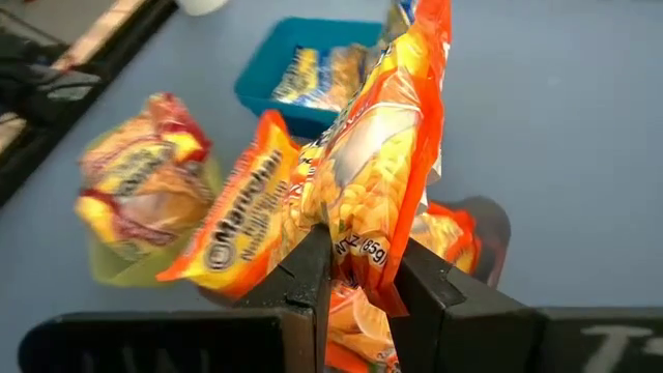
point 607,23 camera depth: 35 cm
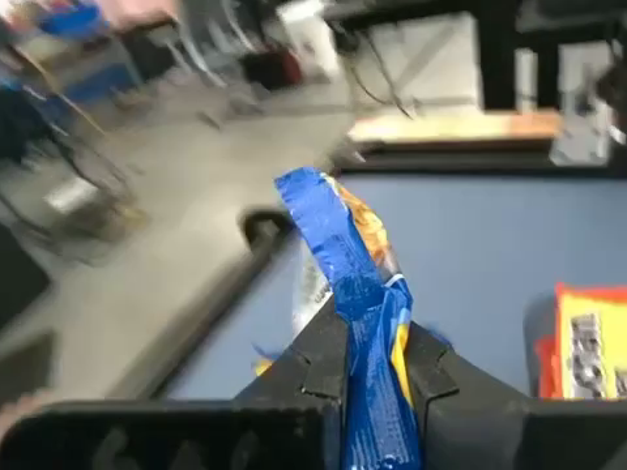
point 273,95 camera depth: 396 cm
